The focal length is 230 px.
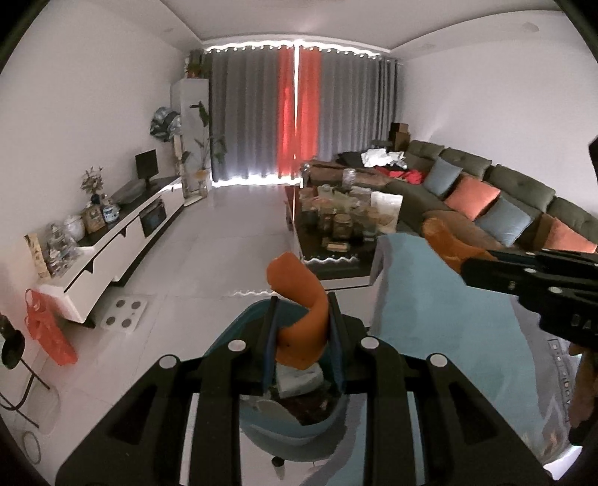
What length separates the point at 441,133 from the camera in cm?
242.1

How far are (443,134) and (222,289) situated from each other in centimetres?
313.3

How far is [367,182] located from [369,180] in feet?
0.14

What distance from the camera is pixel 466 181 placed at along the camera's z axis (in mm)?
1689

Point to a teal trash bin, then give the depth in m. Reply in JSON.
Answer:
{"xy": [295, 430], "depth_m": 0.207}

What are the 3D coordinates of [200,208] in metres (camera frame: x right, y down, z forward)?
(-1.286, -0.435, 2.676)

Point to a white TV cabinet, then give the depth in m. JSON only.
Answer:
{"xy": [123, 239], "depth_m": 1.333}

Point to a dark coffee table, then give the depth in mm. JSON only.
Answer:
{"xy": [311, 245], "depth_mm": 1138}

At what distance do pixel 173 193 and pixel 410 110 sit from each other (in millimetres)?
3663

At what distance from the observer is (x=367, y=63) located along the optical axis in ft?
9.31

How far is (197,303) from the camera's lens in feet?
4.24

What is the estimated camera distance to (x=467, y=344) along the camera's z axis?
0.22 m

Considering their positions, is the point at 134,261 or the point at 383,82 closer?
the point at 134,261

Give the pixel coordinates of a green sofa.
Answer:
[524, 185]

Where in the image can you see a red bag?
[49, 329]

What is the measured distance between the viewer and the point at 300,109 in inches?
125.47

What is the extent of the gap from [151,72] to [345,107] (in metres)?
2.94

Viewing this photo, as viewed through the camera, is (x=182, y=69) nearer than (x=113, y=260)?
No

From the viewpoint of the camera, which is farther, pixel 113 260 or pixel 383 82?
pixel 383 82

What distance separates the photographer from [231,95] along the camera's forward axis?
2.90 m

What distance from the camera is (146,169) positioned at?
2003 mm

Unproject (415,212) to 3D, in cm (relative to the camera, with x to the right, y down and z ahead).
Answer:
(98.9, -26.7, 183.7)
